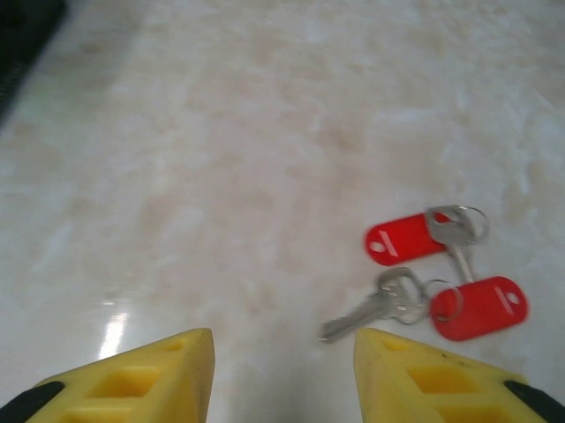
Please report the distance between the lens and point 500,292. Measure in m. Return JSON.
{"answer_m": 0.159}
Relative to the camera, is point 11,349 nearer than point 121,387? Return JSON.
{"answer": false}
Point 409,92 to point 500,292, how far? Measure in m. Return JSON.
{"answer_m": 0.138}
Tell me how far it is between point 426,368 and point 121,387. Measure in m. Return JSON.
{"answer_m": 0.063}
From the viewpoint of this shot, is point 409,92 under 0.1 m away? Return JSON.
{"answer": false}
